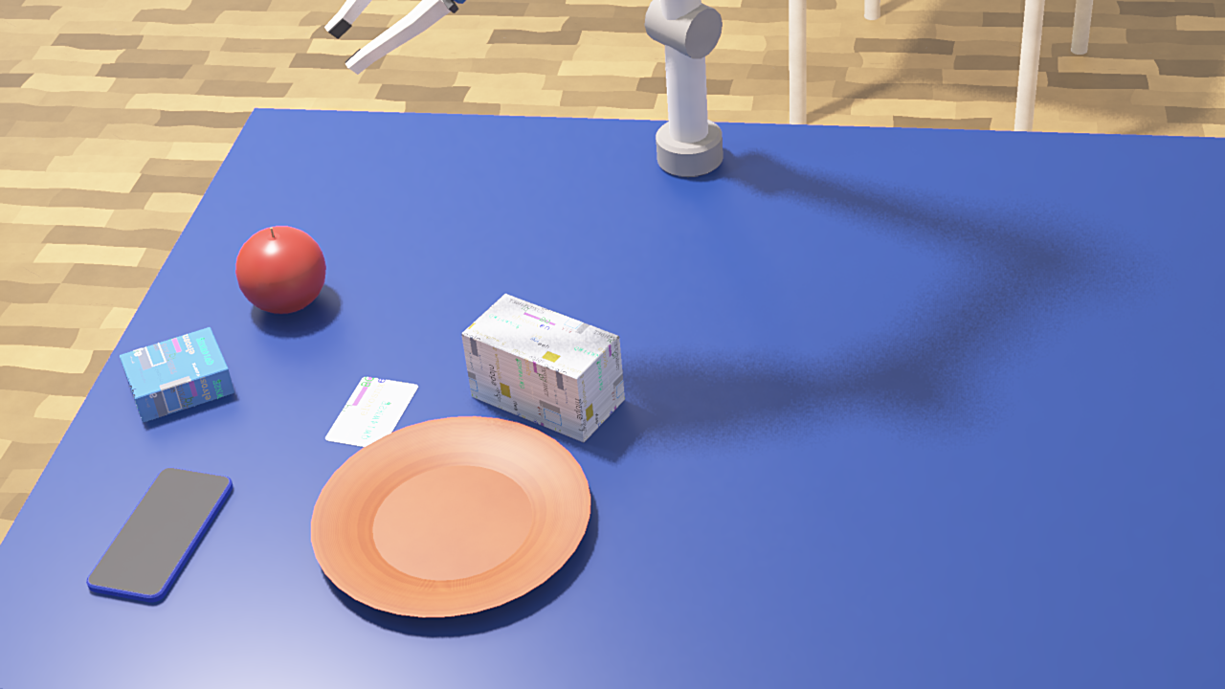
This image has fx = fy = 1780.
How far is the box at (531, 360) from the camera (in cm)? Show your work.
Actual size ≈ 15.1 cm
Endpoints: (462, 333), (624, 398)
Size in the image = √((624 − 462)² + (398 − 333)²) = 175 px
Depth = focal length × actual size / size in the image = 1780 × 15.1 / 175 = 153.6 cm
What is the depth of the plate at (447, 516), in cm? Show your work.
Actual size ≈ 22.7 cm
Endpoints: (311, 539), (588, 493)
Size in the image = √((588 − 311)² + (539 − 493)²) = 281 px
Depth = focal length × actual size / size in the image = 1780 × 22.7 / 281 = 143.8 cm
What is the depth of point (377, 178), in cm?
185.7
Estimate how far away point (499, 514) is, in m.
1.458
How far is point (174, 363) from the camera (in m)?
1.597
